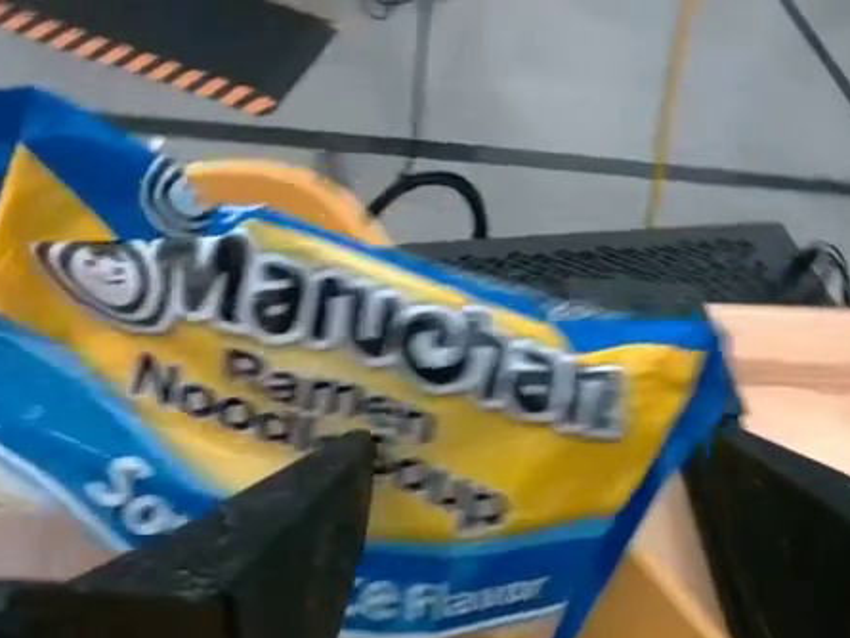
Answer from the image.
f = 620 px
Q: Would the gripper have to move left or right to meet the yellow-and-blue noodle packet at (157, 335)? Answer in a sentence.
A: Horizontally, the yellow-and-blue noodle packet at (157, 335) is offset from the gripper to the left.
